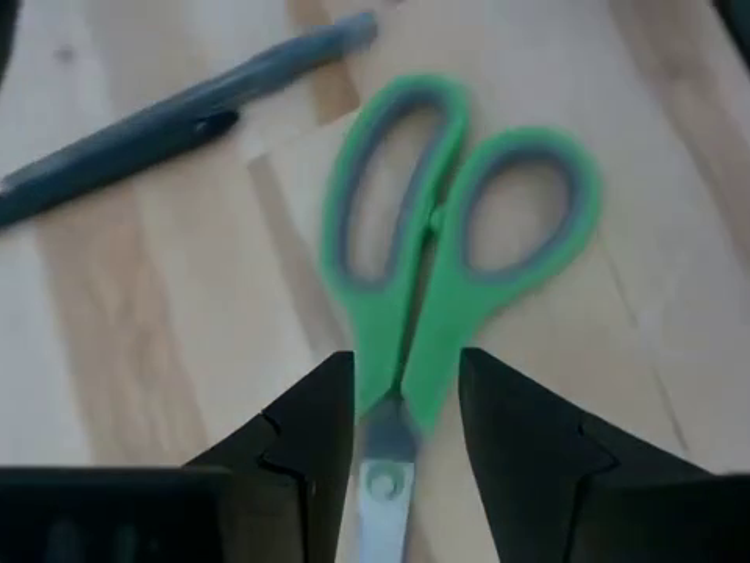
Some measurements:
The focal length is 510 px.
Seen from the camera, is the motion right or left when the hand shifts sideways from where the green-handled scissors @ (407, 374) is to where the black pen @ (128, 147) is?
left
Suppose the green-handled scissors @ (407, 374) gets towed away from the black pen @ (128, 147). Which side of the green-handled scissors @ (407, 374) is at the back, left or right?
left
